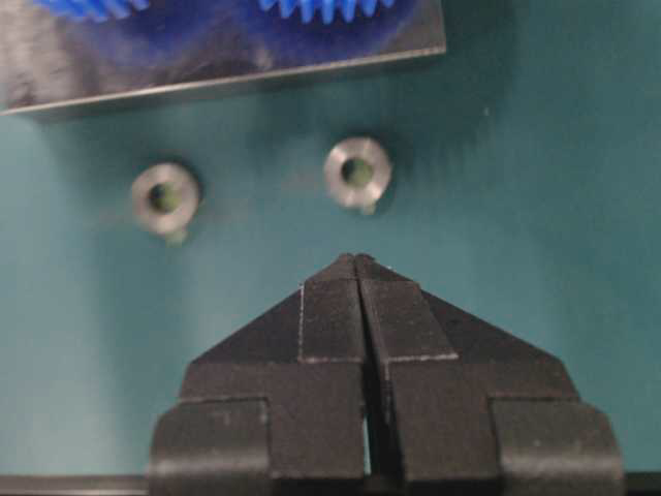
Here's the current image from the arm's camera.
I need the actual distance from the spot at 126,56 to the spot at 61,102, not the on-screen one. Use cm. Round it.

3

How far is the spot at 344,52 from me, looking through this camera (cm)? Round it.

22

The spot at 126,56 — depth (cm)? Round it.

22

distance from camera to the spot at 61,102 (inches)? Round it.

9

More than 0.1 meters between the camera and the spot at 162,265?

Yep

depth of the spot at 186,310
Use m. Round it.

0.25

